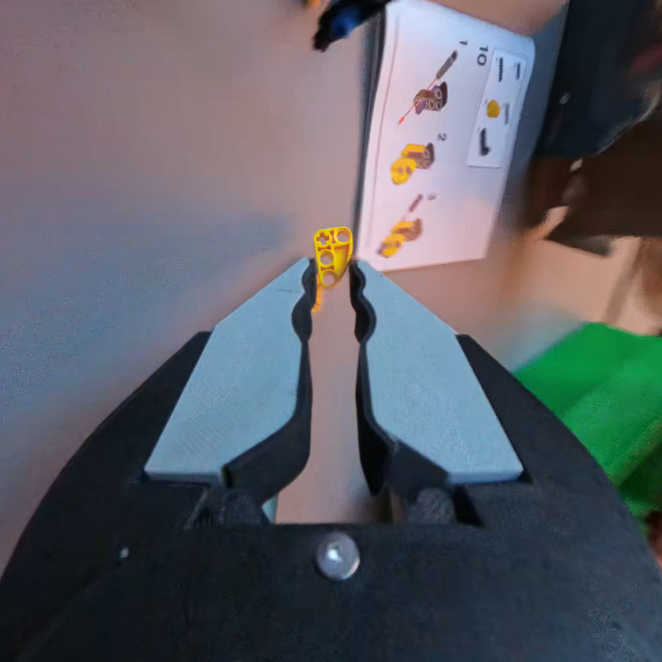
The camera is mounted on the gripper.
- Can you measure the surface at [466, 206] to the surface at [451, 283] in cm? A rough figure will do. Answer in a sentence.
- A straight line from the surface at [466, 206] to the surface at [451, 283] would be 5 centimetres long.
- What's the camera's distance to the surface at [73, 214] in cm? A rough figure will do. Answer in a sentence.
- In camera coordinates, the surface at [73, 214] has a depth of 12 centimetres.
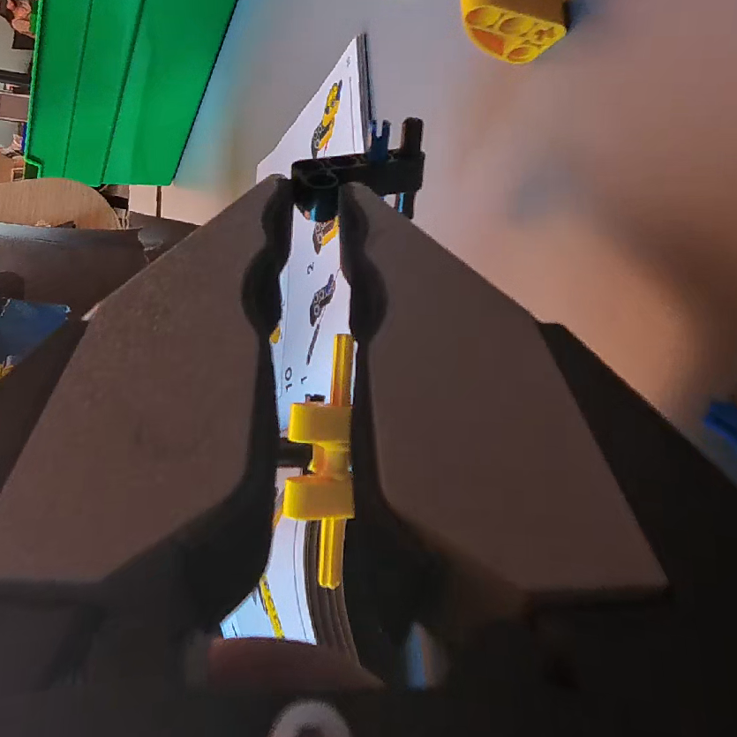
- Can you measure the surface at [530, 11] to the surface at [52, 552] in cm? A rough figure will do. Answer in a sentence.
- A straight line from the surface at [530, 11] to the surface at [52, 552] would be 13 centimetres long.
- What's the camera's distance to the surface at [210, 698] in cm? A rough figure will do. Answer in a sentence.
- In camera coordinates, the surface at [210, 698] has a depth of 6 centimetres.
